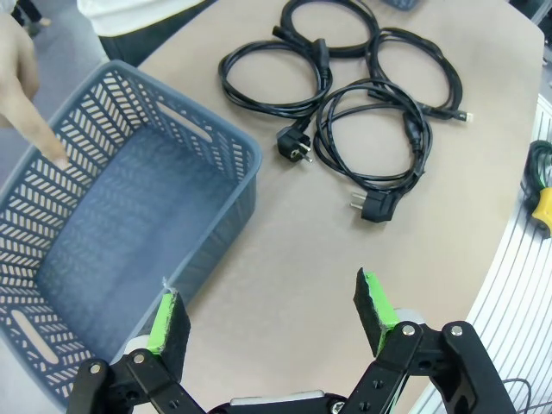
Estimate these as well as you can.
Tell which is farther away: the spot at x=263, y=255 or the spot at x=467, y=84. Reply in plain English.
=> The spot at x=467, y=84 is farther.
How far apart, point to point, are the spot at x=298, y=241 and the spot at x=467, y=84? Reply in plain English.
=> Roughly 39.0 cm.
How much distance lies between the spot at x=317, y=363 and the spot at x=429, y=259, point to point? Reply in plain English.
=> Roughly 18.4 cm in a straight line.
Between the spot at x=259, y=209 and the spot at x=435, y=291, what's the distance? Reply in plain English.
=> 24.0 cm
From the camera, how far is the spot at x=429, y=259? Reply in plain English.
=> The camera is 35.2 cm from the spot at x=429, y=259.
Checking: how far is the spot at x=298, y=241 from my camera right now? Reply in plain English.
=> The spot at x=298, y=241 sits about 35.9 cm away.
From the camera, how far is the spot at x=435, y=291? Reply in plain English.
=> Close to 34.2 cm.
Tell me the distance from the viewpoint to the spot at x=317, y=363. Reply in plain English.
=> Estimated at 32.2 cm.
